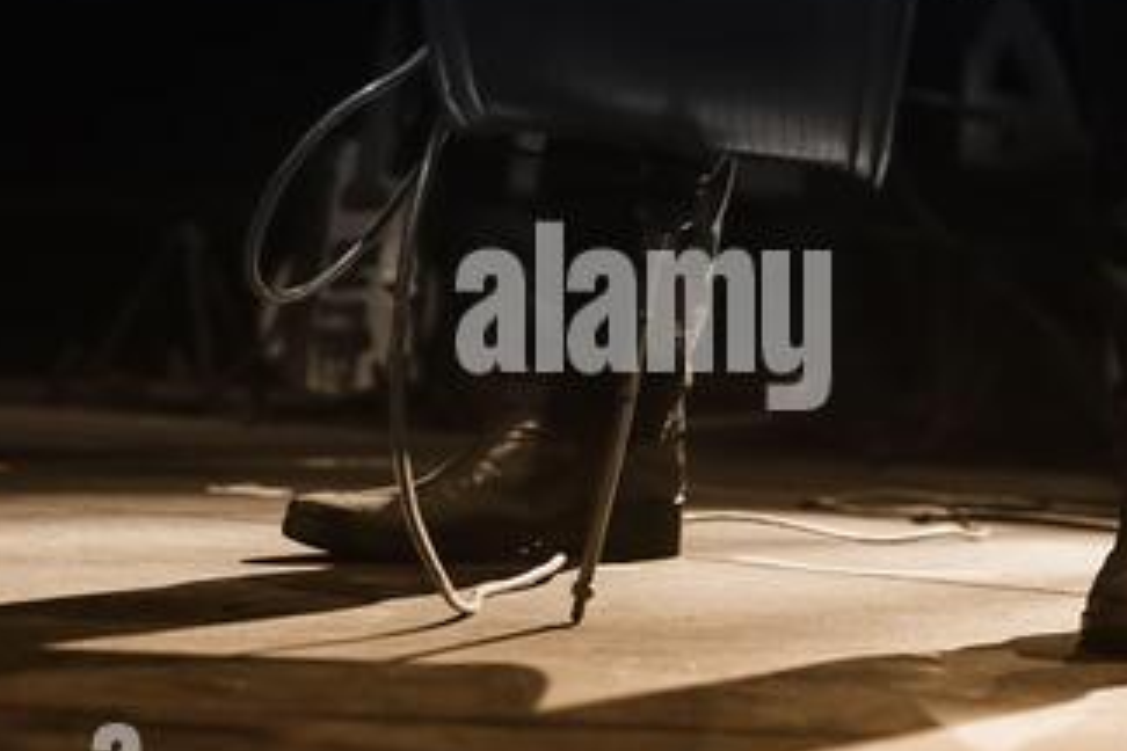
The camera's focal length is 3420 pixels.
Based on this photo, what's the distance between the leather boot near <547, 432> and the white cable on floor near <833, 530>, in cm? roughly 46.1 cm
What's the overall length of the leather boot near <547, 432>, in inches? I'd put the leather boot near <547, 432> at 12.4 in.
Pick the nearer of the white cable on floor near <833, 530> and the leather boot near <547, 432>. The closer one is the leather boot.
